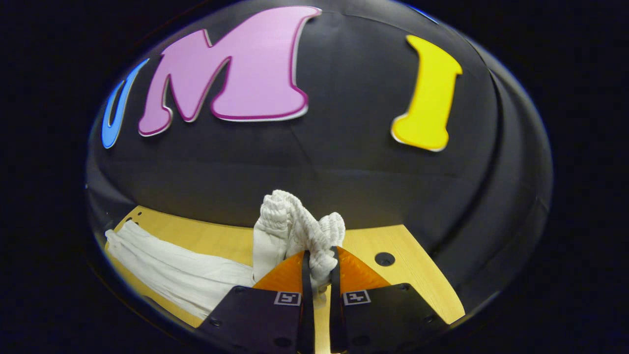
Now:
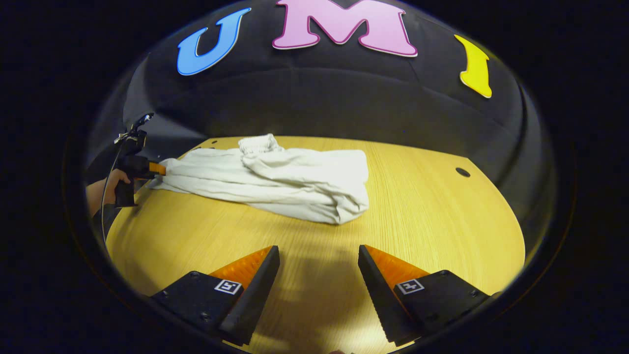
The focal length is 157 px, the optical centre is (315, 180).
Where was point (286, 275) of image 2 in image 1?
out of view
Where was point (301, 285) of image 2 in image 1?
out of view
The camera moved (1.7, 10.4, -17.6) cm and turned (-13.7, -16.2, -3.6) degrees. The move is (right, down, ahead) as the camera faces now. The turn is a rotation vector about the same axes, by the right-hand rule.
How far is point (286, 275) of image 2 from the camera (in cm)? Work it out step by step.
In image 1: out of view, so can't triangulate
Estimated depth ≈ 15.4 cm
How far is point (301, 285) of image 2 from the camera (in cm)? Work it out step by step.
In image 1: out of view, so can't triangulate
Estimated depth ≈ 14.3 cm
